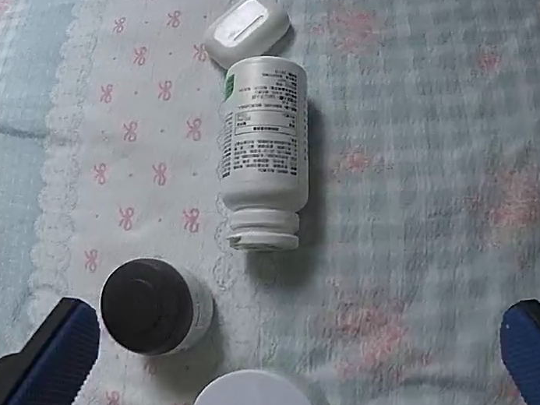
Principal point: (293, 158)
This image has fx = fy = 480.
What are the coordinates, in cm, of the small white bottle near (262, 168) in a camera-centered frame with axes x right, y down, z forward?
(-1.7, -0.1, 24.9)
